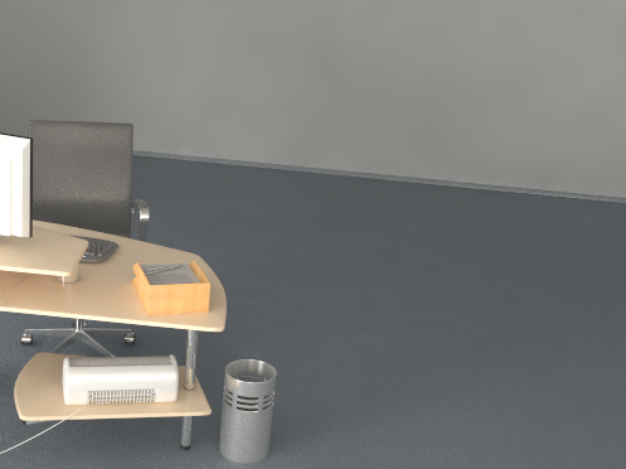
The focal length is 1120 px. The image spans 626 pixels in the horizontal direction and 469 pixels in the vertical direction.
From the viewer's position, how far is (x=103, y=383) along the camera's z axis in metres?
4.22

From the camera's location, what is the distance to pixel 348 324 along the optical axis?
19.4ft

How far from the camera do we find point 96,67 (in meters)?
8.29

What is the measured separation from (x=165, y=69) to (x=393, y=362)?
3640mm

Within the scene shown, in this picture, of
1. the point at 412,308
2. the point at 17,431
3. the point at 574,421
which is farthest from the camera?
the point at 412,308

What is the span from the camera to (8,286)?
4123 millimetres

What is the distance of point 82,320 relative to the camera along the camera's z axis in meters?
5.22

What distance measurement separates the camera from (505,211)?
805 centimetres

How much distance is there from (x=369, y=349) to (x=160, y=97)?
11.4 feet

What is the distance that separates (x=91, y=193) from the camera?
205 inches

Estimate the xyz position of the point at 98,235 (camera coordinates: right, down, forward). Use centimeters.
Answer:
(-91, 0, 473)

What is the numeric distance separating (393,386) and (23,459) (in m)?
1.79

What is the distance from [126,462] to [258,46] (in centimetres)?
444

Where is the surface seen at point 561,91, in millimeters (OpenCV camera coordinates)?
(1815, -1045, 8287)

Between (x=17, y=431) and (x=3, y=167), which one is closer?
(x=3, y=167)

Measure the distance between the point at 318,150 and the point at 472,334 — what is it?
2.90 meters

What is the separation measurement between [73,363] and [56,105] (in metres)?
4.52

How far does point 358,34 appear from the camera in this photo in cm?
817

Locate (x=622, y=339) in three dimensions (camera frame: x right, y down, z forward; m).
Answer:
(1.67, 0.57, 6.07)

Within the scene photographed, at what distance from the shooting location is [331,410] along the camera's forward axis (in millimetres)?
4999

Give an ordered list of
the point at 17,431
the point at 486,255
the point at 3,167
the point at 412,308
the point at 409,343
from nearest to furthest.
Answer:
the point at 3,167 < the point at 17,431 < the point at 409,343 < the point at 412,308 < the point at 486,255

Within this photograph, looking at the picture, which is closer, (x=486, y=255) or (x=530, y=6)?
(x=486, y=255)

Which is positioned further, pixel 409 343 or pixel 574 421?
pixel 409 343
